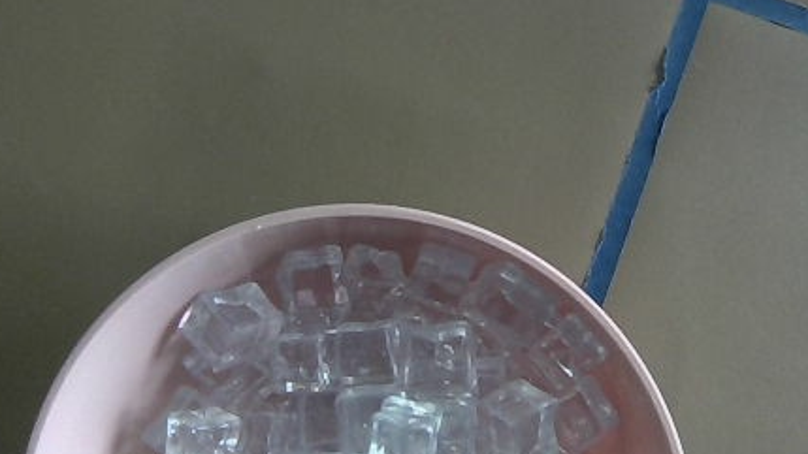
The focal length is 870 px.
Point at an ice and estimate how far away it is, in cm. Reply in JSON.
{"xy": [226, 326], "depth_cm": 29.8}
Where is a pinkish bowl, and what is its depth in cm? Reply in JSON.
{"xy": [113, 383], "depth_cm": 28.2}
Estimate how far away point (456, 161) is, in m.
0.355
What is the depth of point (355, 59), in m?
0.353
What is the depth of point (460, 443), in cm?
29.8
